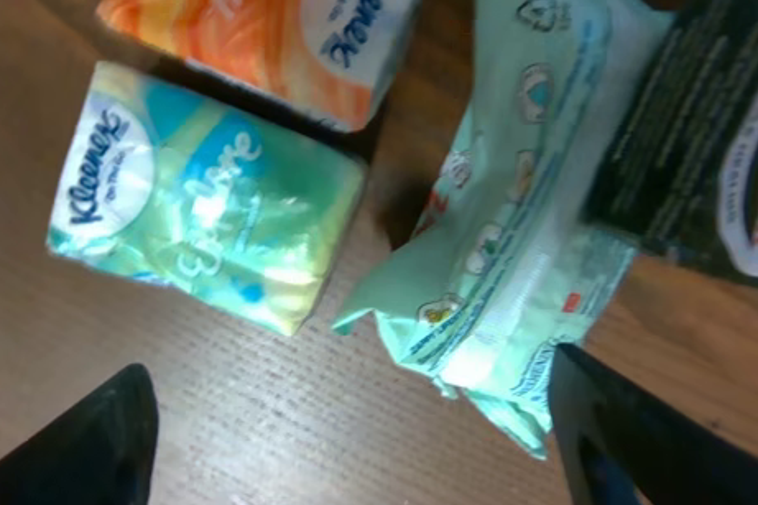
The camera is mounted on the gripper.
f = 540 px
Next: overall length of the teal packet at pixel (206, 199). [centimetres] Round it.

7 cm

